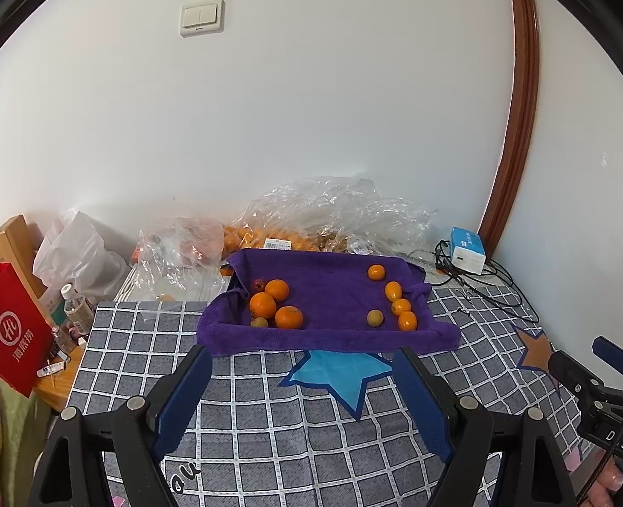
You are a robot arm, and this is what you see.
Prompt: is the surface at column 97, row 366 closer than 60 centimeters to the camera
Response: yes

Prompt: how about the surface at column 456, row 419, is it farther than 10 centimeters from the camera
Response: no

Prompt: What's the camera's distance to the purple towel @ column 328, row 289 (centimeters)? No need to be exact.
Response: 47 centimeters from the camera.

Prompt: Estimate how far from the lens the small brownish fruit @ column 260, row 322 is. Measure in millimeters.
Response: I'd estimate 362 millimeters.

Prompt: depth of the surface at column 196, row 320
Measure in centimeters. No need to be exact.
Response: The depth is 38 centimeters.

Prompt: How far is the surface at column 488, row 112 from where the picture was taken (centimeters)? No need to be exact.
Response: Its depth is about 52 centimeters.

